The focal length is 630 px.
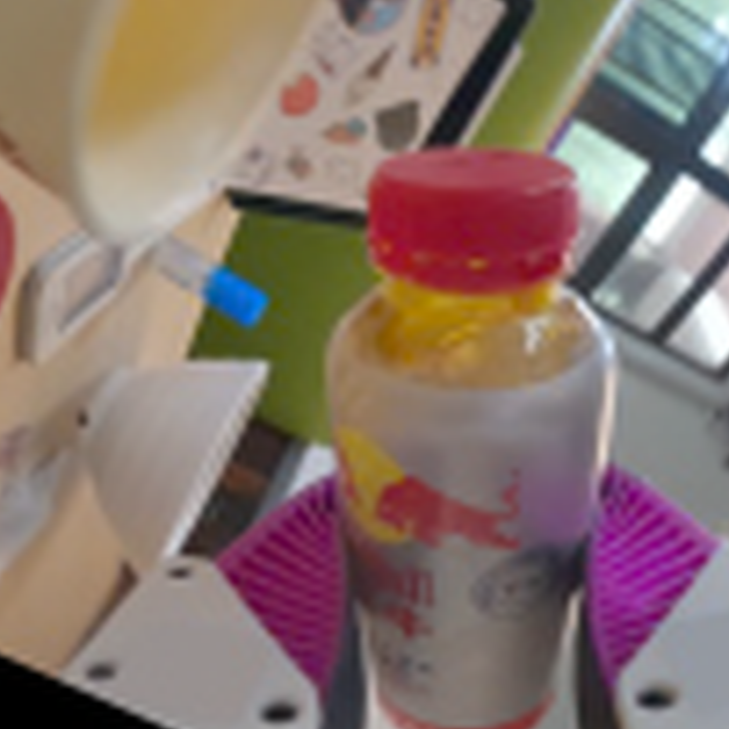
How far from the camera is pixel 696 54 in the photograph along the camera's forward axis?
2.27m

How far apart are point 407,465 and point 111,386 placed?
38.3cm

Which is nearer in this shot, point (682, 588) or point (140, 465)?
point (682, 588)

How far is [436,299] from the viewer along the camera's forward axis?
89 mm

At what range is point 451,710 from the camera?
132 mm

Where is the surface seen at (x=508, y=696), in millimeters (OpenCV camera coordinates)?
(29, 80, 130)

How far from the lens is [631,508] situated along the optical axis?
0.375ft

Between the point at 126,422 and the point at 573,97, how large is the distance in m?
0.92

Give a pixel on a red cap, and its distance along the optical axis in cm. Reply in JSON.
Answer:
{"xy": [487, 205], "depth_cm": 7.9}

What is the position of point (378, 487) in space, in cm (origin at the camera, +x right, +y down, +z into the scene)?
(0.2, 1.9, 9.8)

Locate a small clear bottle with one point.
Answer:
[472,465]

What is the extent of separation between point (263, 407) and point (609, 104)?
2.15 m

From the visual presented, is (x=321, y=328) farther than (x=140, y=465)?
Yes

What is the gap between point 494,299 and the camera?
0.285 feet

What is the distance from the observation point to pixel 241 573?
4.22 inches

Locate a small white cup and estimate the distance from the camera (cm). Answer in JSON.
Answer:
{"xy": [176, 451], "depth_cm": 37.6}

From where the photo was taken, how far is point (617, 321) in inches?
124.77

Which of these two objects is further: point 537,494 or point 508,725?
point 508,725

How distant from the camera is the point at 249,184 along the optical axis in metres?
0.47

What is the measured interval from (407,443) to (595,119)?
2.96 meters

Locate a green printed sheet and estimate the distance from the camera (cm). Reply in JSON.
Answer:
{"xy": [436, 10], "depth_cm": 40.8}
